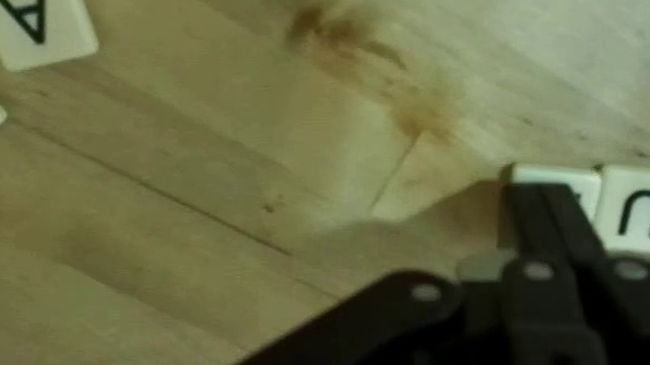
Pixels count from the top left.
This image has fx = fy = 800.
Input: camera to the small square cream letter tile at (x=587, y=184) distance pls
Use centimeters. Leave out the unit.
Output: 16.5
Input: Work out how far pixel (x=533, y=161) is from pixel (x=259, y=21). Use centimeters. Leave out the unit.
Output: 6.4
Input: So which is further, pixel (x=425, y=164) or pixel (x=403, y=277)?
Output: pixel (x=425, y=164)
